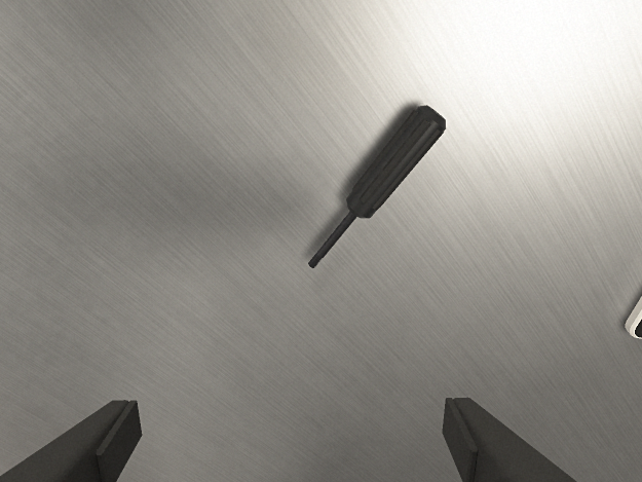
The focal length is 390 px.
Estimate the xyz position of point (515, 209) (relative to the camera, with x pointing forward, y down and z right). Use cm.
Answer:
(22.6, -1.8, 11.1)

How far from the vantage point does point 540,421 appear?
32.4 centimetres

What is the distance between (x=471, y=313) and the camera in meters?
0.268

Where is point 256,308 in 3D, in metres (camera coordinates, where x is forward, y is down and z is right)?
(0.274, 0.047, -0.045)

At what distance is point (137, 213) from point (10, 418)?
0.272 meters

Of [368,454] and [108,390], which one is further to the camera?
[368,454]

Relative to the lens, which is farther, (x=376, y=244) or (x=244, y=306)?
(x=244, y=306)

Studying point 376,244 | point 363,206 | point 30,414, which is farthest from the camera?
point 30,414

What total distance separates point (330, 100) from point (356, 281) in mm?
115

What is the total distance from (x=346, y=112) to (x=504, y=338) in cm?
19.3

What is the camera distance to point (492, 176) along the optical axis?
21.7 centimetres

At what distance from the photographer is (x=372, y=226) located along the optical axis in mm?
236

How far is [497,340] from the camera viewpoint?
0.280 meters

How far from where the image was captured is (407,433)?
1.116 ft

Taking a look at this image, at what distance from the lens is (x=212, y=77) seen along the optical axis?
19.6 cm

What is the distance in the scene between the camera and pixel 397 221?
0.767 ft

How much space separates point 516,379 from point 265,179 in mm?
240
